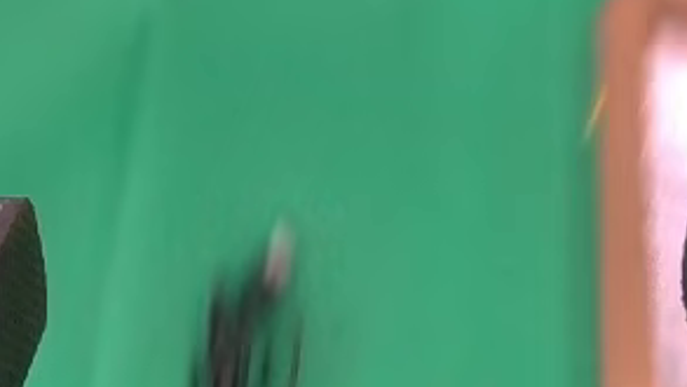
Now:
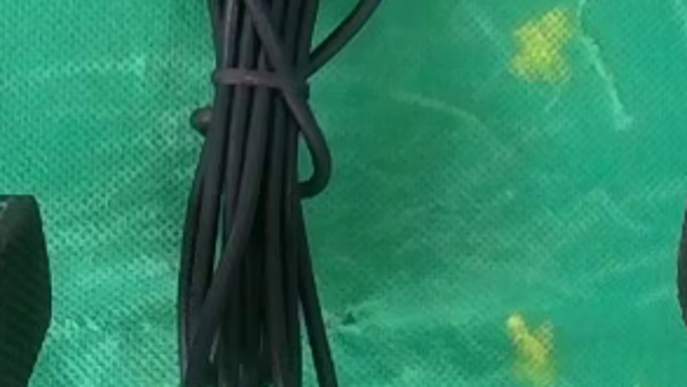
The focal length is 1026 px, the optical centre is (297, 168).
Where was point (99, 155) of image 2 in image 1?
out of view
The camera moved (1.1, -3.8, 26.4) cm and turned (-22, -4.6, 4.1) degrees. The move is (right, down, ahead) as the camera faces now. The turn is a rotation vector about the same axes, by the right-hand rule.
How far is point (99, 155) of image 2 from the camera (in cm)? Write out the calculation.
In image 1: out of view, so can't triangulate
Estimated depth ≈ 17.1 cm
